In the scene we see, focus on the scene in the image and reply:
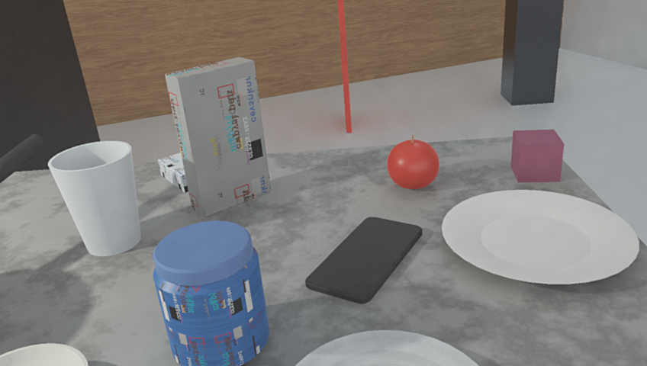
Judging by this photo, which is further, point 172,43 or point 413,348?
point 172,43

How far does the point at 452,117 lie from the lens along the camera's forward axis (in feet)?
11.728

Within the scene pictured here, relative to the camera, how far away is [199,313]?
1.430ft

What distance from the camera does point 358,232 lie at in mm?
644

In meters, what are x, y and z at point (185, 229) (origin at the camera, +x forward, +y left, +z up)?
(0.485, 0.119, -0.040)

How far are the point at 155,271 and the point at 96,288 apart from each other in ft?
0.580

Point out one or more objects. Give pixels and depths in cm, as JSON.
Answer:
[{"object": "phone", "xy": [364, 260], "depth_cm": 59.0}, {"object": "block", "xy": [536, 155], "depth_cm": 72.5}]

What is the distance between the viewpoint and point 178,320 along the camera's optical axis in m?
0.445

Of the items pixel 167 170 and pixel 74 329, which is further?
pixel 167 170

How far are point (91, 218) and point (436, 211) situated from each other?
40.2cm

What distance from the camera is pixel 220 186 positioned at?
72.7 cm

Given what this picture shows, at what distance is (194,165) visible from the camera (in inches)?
27.33

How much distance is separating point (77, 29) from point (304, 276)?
3703mm

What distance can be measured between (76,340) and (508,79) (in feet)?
11.769

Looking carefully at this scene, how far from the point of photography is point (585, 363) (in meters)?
0.446

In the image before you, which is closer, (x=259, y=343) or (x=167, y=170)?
(x=259, y=343)

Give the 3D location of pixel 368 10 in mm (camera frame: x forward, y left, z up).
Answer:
(4313, -342, 1326)

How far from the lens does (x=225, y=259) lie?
0.435 meters
